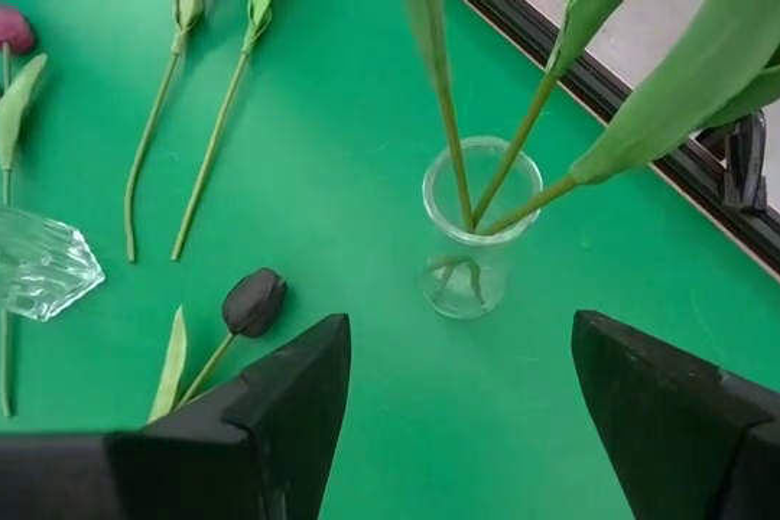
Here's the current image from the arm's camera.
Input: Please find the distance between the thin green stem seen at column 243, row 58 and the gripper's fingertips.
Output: Around 36.5cm
